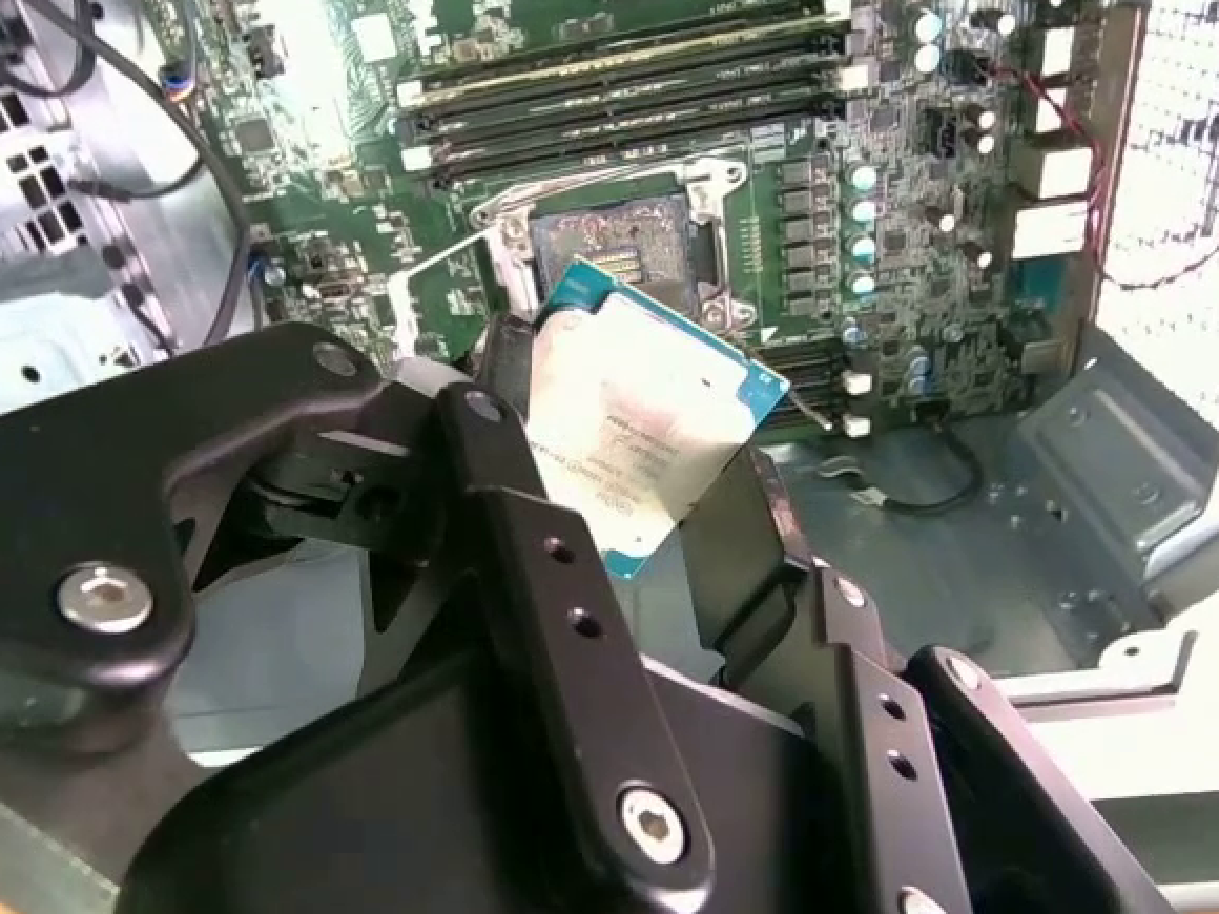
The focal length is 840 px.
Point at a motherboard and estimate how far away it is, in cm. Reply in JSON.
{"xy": [820, 169], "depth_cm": 29.9}
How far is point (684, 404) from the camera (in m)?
0.150
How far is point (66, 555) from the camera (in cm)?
6.7
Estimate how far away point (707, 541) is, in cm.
15.3
